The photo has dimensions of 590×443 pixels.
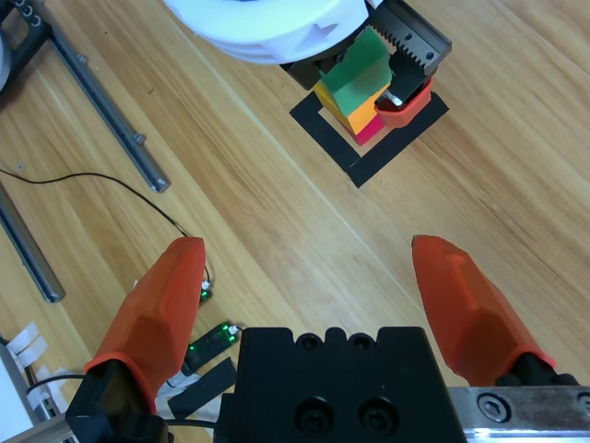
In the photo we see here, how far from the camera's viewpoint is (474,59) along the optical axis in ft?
1.00

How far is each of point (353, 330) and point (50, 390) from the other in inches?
14.46

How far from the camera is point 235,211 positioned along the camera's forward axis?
14.27 inches

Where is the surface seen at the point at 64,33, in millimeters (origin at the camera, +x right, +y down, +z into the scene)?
(-285, -242, 443)

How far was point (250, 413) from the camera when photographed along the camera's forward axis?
6.8cm

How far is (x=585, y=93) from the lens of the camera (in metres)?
0.28

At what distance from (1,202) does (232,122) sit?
1.053 ft

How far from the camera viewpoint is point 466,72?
0.31 meters

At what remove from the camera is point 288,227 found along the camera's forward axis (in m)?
0.35

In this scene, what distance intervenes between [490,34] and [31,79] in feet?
1.72

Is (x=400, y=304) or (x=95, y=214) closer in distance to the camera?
(x=400, y=304)

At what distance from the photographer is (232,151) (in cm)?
36.7

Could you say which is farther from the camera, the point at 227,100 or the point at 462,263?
the point at 227,100

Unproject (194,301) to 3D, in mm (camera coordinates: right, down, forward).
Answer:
(-34, 24, 122)

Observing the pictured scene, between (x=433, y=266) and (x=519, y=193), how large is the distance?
0.718ft

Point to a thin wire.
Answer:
[114, 179]

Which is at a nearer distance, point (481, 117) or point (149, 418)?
point (149, 418)

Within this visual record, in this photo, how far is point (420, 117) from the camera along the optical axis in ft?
1.03
